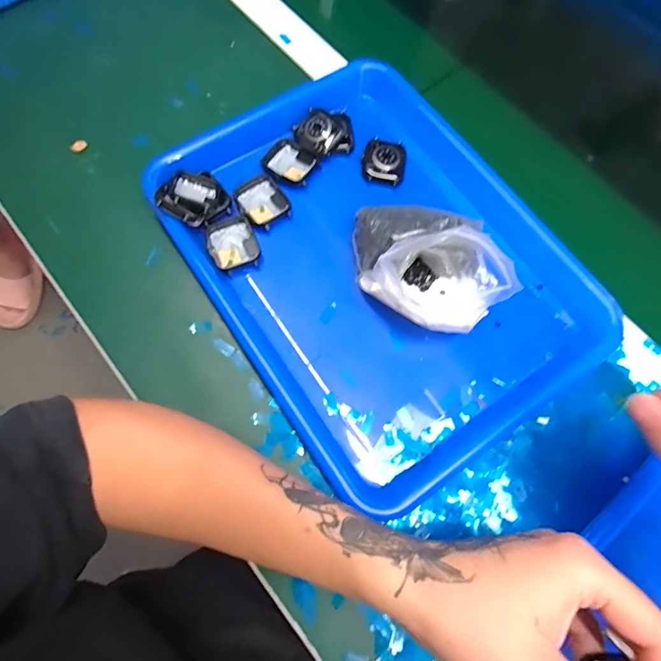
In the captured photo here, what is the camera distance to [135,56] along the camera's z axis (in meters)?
0.441

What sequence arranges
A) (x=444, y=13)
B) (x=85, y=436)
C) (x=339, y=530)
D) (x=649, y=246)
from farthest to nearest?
(x=444, y=13), (x=649, y=246), (x=85, y=436), (x=339, y=530)

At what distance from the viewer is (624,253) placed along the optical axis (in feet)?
1.548

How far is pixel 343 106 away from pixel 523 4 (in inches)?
60.59

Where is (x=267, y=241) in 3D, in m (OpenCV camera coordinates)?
(-0.052, -0.073, 0.365)

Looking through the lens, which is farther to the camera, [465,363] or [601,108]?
[601,108]

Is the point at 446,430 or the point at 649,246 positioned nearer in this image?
the point at 446,430

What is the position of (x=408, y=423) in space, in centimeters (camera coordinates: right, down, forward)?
(5.7, 6.9, 32.5)

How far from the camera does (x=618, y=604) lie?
0.190 metres

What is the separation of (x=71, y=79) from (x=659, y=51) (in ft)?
3.224

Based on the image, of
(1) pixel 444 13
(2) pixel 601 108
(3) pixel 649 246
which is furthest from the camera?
(1) pixel 444 13

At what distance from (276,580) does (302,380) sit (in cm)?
13.5

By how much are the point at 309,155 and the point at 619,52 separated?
0.843 meters

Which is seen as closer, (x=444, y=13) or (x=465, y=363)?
(x=465, y=363)

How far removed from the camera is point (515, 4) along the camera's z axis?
1.496 metres

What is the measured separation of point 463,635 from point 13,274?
121.6 cm

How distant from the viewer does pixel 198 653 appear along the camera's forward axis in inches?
14.83

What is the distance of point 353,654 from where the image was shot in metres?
0.281

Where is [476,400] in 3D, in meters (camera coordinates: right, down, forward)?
(0.109, 0.053, 0.331)

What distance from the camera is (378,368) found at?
1.109 feet

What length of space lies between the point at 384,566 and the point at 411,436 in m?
0.120

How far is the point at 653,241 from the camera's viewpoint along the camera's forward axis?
17.86 inches

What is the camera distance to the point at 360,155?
39.5 cm
